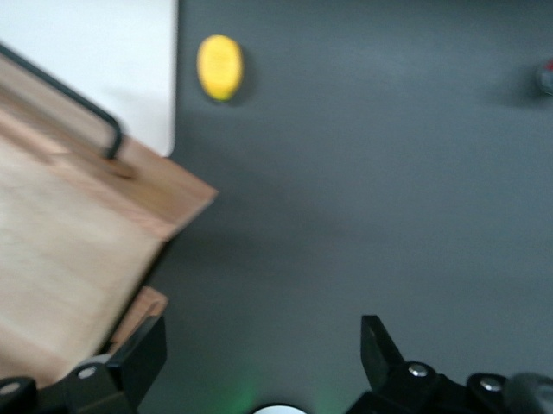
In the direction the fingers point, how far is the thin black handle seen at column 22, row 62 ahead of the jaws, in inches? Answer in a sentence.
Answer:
The forward distance from the fingertips along the approach axis to the thin black handle seen at column 22, row 62 is 4.5 inches.
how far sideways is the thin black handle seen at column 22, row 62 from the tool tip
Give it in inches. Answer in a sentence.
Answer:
Centering the tool tip on the thin black handle seen at column 22, row 62 calls for a sideways translation of 7.3 inches to the left.
